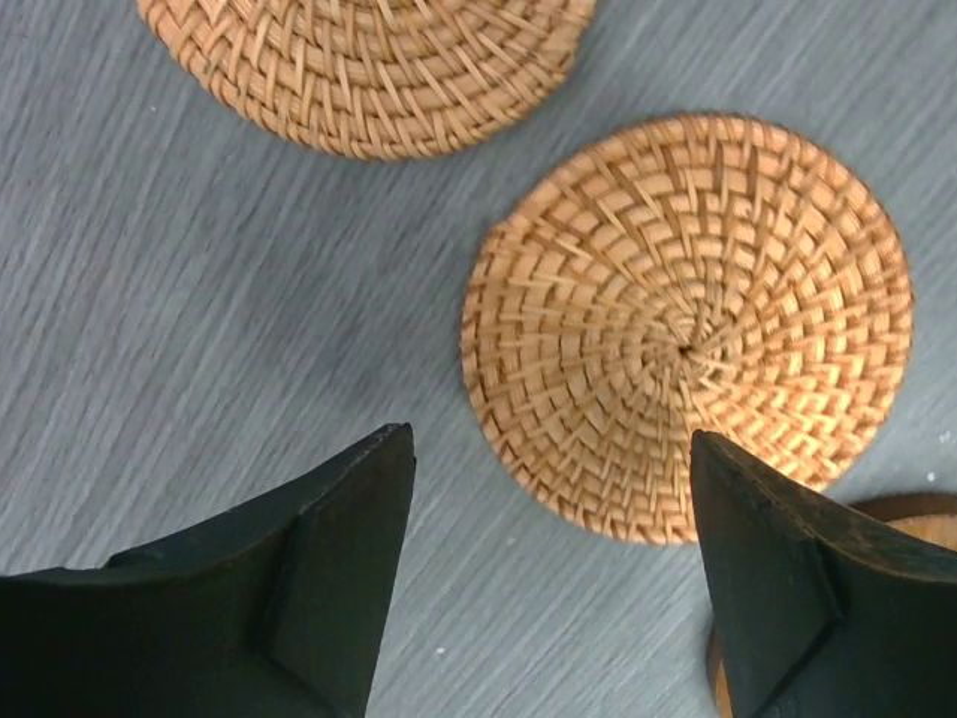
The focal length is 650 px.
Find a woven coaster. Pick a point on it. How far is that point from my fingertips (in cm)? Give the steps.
Where the fingertips would meet: at (549, 441), depth ≈ 14.9 cm
Woven coaster: at (690, 299), depth ≈ 14.9 cm
Ahead = object depth − fingertip depth = 14.9 − 14.9 = 0.0 cm
Right of the fingertips ≈ 3.2 cm
Down from the fingertips ≈ -3.2 cm
Straight-line distance = √(ahead² + right² + down²) = √(0.0² + 3.2² + (-3.2)²) = 4.5 cm
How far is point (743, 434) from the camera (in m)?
0.16
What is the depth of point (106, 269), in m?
0.15
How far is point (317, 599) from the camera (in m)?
0.09
